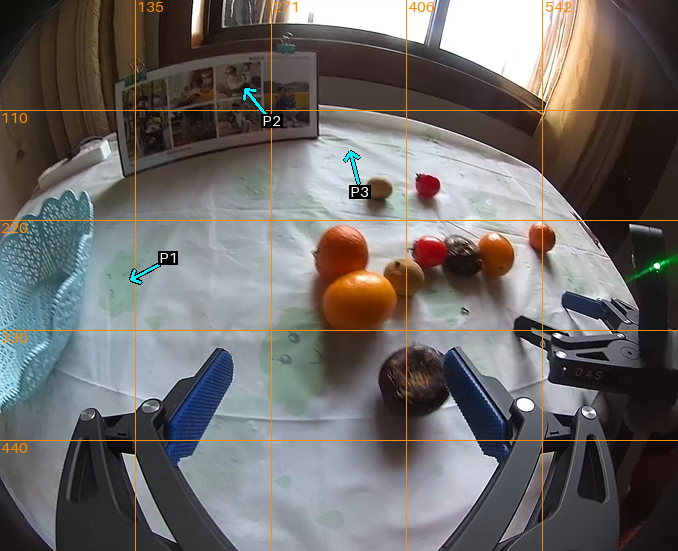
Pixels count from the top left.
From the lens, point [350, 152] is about 32.8 centimeters away.
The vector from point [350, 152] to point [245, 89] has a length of 17.3 centimeters.
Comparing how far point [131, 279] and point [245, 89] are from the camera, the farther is point [245, 89].
